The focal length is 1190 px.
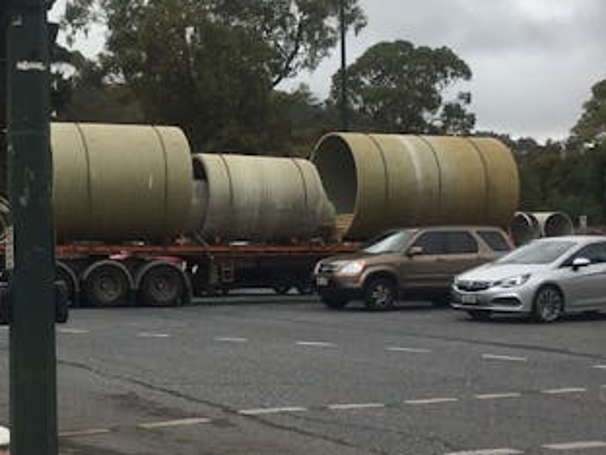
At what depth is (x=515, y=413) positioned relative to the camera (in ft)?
33.3

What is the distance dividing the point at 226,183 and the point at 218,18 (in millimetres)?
24683

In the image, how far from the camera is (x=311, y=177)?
83.7 feet

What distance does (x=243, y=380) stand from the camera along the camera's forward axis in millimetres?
11928

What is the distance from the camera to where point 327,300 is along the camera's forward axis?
22602mm

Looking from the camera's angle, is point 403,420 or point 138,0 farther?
point 138,0

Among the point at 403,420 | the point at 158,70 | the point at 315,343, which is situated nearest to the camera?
the point at 403,420

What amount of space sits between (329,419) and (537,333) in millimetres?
8669

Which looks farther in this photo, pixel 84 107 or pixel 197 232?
pixel 84 107

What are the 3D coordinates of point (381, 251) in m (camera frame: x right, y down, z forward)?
(1.47, 0.46, 23.06)

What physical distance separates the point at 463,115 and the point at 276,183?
49.3 m

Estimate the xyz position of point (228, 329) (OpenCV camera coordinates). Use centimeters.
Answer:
(-111, 151, 1764)

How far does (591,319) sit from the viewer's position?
20810 mm

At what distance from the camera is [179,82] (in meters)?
43.6

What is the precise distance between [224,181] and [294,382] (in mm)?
12885

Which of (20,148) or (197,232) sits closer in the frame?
(20,148)

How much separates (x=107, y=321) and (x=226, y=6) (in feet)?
112

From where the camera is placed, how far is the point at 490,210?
27.8 meters

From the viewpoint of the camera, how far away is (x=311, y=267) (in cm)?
2537

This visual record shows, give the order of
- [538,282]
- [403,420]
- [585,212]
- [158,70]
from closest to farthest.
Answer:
1. [403,420]
2. [538,282]
3. [158,70]
4. [585,212]

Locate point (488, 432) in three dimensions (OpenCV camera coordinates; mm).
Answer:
(1377, 1539, 9193)

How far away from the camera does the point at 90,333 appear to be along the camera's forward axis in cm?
1679

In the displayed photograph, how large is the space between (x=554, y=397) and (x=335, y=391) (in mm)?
1962
